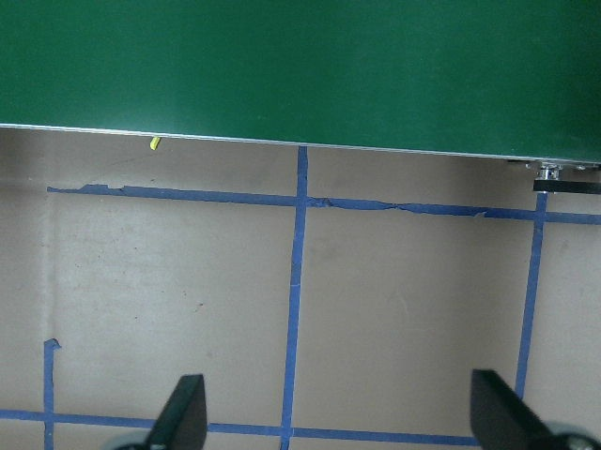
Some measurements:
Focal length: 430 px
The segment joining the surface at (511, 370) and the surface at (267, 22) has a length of 41 cm.
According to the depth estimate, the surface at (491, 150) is 36 cm from the camera.
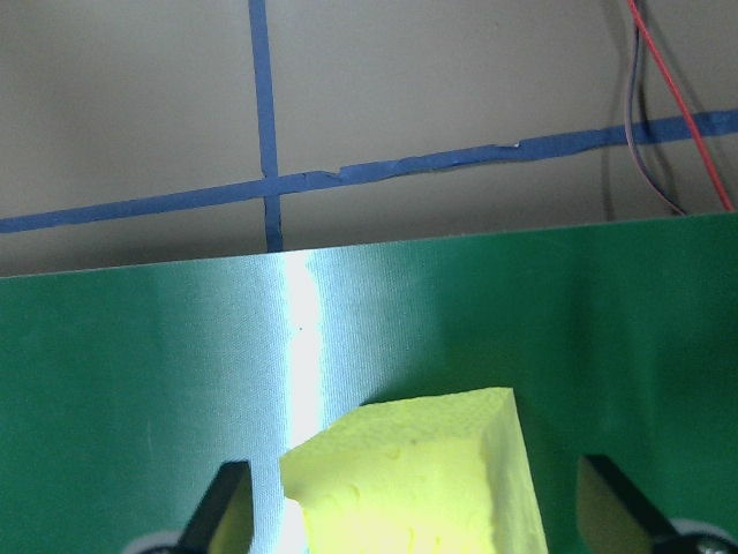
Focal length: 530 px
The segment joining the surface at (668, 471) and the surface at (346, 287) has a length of 12 cm.
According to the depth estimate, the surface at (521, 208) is 25 cm from the camera.
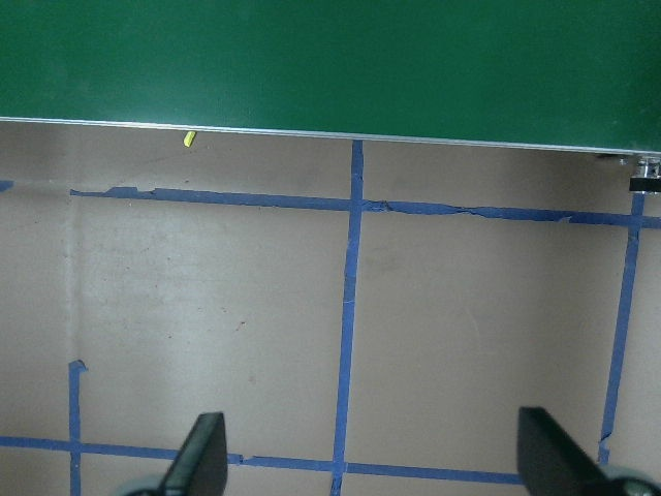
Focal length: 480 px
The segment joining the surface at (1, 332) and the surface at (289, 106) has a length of 34 cm.
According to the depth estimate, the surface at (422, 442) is 44 cm from the camera.
